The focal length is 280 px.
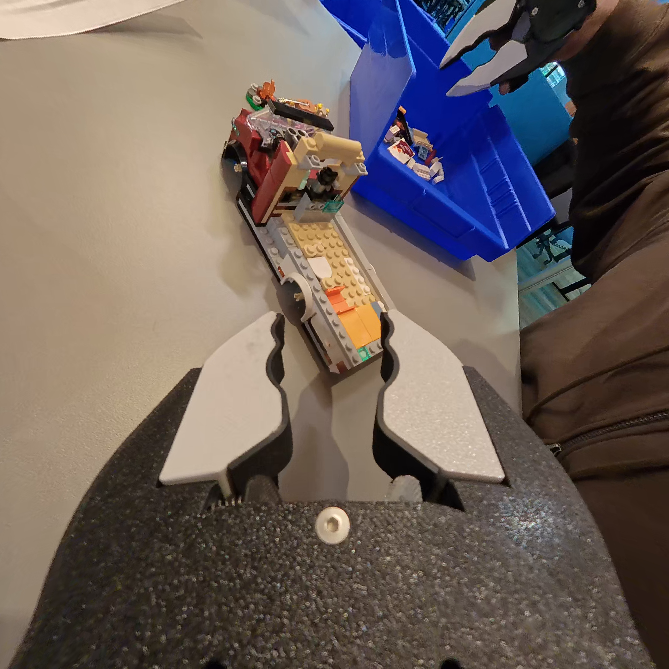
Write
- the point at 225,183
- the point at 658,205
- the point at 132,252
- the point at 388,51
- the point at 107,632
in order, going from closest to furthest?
1. the point at 107,632
2. the point at 132,252
3. the point at 225,183
4. the point at 388,51
5. the point at 658,205

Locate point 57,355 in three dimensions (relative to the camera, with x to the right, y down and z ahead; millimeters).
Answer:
(-111, 8, 112)

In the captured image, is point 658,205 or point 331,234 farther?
point 658,205

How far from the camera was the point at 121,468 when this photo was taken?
0.062m

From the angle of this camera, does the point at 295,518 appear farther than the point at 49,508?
No

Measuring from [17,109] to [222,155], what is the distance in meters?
0.101

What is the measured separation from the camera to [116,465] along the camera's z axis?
0.063 m

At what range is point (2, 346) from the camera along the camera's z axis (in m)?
0.105

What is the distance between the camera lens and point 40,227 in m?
0.126

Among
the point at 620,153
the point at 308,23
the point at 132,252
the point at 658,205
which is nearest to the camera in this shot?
the point at 132,252

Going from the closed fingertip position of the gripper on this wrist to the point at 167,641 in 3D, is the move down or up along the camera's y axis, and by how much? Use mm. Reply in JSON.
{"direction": "down", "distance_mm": 51}

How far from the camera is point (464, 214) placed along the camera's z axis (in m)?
0.296

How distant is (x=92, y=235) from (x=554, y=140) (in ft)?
3.267

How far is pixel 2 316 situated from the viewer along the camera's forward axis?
0.353ft

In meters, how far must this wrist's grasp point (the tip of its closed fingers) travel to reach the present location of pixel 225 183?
0.135

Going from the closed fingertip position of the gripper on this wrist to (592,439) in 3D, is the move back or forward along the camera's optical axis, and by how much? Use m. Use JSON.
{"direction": "forward", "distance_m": 0.083}

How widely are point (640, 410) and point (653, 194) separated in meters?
0.286

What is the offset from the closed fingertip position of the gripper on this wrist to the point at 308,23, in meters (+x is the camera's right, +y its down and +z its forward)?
(-0.037, -0.447, 0.268)

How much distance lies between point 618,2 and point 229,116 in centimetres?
45.3

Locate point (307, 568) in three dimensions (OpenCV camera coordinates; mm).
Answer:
(-4, 37, 45)

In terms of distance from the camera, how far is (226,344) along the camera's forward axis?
0.102 meters

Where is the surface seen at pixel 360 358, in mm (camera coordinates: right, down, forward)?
(15, 14, 165)

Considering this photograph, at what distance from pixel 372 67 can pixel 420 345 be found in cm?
36.3

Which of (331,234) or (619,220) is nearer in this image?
(331,234)

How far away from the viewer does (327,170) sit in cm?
17.0

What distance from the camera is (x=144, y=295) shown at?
5.48 inches

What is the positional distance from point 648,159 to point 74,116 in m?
0.564
